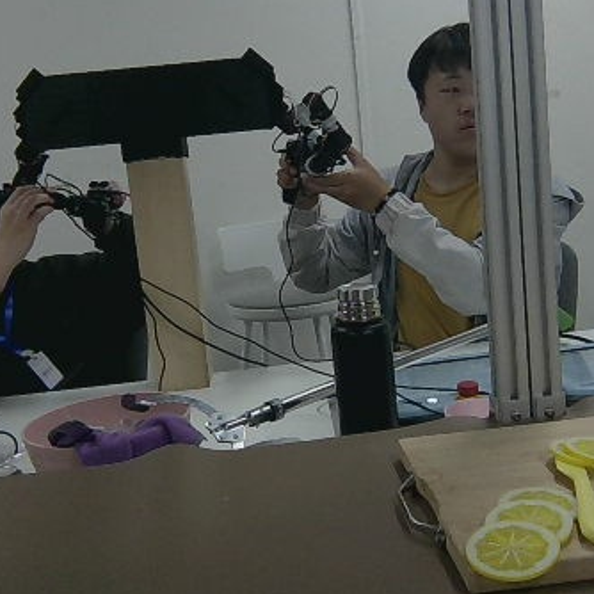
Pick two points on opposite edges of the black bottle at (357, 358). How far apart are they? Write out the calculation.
Actual size ≈ 6.5 cm
Endpoints: (334, 361), (391, 356)
Size in the image = √((391 - 334)² + (361 - 356)²) = 57 px
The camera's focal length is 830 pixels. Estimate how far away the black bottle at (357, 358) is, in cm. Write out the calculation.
Distance from the camera = focal length · actual size / size in the image = 830 · 6.5 / 57 = 94.6 cm
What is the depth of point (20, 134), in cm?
137.1
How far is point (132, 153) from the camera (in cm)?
136.2
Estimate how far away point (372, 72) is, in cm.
264.8
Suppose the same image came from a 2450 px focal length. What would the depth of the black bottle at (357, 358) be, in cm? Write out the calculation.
Distance from the camera = focal length · actual size / size in the image = 2450 · 6.5 / 57 = 279.4 cm
